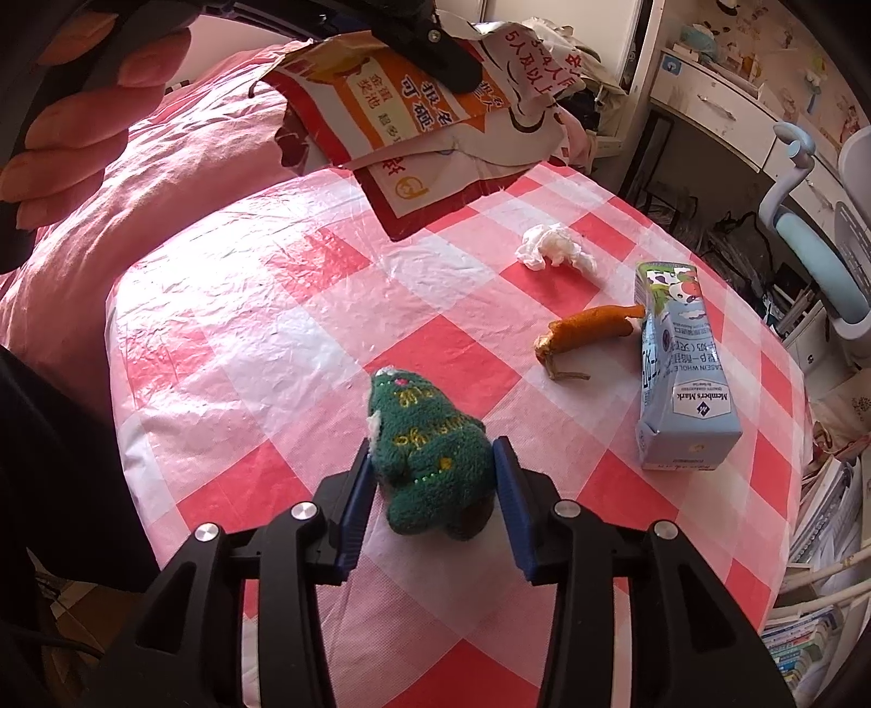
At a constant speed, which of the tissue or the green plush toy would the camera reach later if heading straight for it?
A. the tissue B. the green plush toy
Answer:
A
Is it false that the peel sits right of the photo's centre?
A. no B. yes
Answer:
A
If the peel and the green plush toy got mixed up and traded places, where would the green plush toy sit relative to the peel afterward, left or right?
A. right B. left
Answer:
A
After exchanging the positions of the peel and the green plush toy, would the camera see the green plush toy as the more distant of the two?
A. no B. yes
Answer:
B
